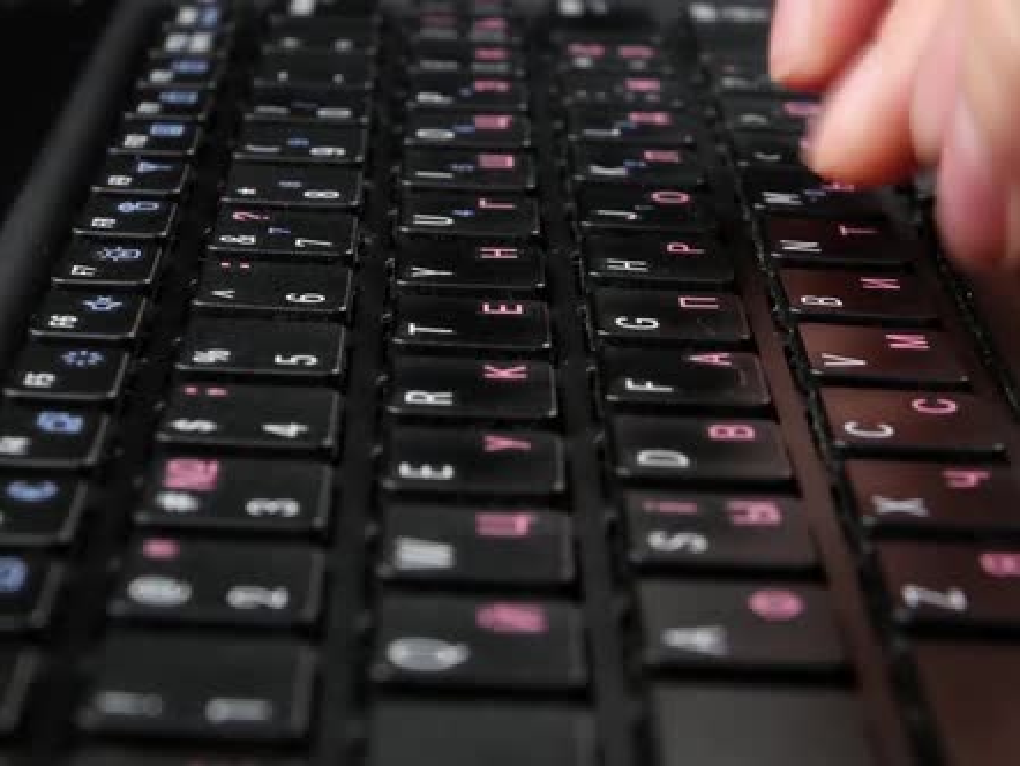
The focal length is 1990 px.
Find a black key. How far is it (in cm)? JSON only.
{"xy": [201, 688], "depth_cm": 13.6}
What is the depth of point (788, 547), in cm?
15.0
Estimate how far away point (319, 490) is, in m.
0.15
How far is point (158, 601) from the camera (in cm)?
14.1
